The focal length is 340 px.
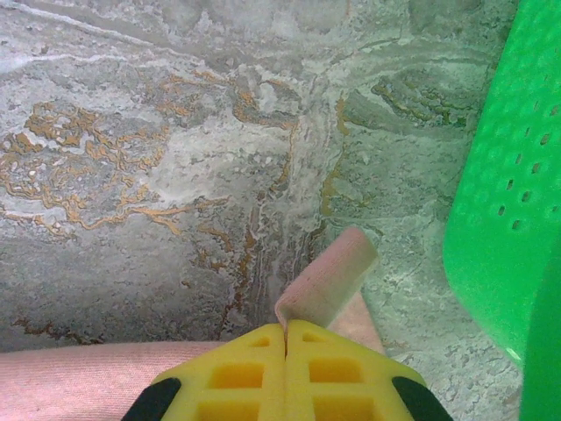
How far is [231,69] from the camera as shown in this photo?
0.128 m

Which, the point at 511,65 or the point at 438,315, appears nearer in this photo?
the point at 511,65

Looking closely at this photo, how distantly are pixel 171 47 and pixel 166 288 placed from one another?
0.296 feet

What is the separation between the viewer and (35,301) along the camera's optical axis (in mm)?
128

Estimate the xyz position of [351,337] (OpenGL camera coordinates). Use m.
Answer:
(0.028, -0.051, -0.138)

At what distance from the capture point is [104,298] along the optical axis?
0.130 m

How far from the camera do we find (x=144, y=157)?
5.02 inches

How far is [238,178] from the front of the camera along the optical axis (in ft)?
0.430

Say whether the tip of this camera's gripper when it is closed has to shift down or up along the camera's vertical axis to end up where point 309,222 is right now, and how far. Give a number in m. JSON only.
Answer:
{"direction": "up", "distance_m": 0.031}

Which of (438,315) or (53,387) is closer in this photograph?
(53,387)

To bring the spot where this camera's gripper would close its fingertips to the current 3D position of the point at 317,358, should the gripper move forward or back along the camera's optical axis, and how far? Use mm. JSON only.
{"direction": "back", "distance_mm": 22}

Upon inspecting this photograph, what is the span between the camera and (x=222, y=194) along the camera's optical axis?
131 mm

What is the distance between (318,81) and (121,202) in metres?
0.088

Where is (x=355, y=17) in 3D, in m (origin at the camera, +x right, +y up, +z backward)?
(0.028, 0.074, -0.130)

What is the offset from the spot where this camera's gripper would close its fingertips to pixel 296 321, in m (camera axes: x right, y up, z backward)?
(0.003, 0.006, 0.001)

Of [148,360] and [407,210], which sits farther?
[407,210]

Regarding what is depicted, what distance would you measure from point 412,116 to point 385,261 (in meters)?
0.059

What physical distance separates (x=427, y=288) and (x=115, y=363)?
0.121 metres

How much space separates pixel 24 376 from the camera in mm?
114

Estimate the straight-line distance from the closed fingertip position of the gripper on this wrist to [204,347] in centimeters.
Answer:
3.7

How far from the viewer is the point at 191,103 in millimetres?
127

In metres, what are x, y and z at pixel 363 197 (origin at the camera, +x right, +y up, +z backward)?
(0.032, 0.005, -0.136)

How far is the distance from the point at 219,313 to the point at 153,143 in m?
0.070

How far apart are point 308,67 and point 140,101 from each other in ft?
0.211

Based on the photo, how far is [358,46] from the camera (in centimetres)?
13.1
